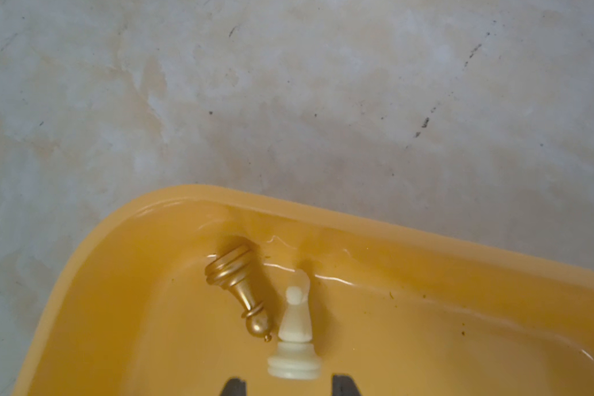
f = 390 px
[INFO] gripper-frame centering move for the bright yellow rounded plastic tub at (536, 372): 10.8 cm right, 6.8 cm down
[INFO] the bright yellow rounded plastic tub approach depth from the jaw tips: 5.2 cm
